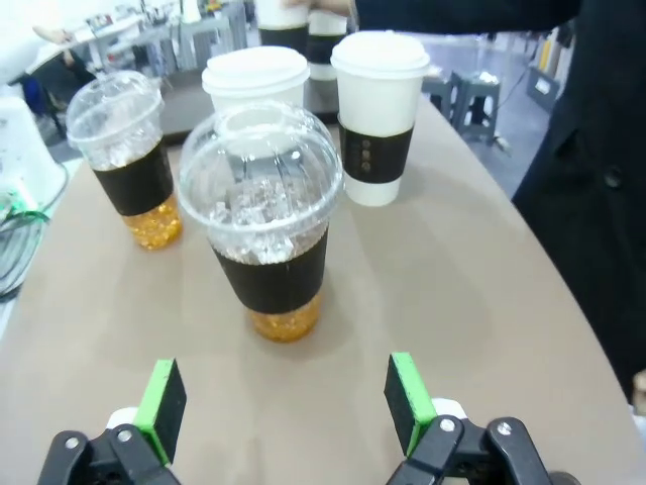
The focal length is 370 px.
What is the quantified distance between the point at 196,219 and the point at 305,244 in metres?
0.059

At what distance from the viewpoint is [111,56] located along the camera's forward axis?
2136mm

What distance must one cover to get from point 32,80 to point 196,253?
9.497 ft

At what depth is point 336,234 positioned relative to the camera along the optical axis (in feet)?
1.202

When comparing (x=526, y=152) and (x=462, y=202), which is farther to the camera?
(x=526, y=152)

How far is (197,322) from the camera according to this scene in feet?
0.982

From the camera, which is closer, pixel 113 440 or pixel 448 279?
pixel 113 440

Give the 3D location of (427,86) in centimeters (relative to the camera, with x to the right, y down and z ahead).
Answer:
(58.6, -93.5, 187.1)

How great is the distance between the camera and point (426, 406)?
0.107 metres

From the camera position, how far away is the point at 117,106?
0.805ft

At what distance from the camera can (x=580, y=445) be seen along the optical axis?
0.207m

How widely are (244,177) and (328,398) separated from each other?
17.2 cm

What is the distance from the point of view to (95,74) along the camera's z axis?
7.116ft

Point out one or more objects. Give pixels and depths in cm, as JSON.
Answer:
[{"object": "tan table", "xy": [455, 294], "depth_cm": 31.3}]

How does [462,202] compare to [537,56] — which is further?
[537,56]

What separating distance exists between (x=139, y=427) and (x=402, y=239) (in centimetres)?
30.5

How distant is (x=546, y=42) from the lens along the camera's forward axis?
2416mm

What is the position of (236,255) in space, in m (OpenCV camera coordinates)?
(-0.046, 0.002, 0.189)
